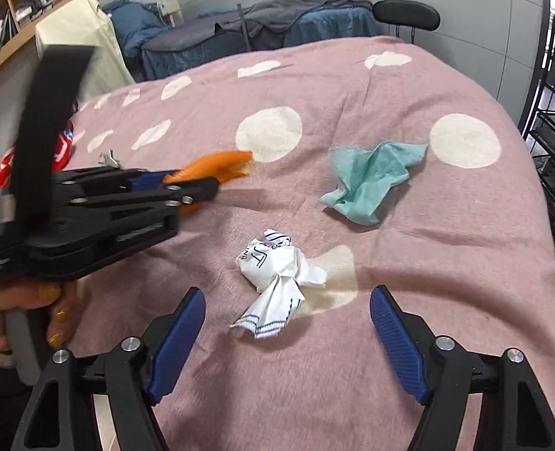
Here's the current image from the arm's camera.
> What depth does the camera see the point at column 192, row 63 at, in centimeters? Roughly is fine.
115 centimeters
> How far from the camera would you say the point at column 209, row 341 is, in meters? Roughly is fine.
0.13 meters
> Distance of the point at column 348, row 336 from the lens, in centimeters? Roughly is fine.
12 centimeters
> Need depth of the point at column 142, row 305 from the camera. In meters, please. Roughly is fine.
0.15 meters
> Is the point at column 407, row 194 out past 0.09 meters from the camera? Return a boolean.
true
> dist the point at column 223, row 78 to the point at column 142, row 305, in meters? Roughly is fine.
0.37 meters
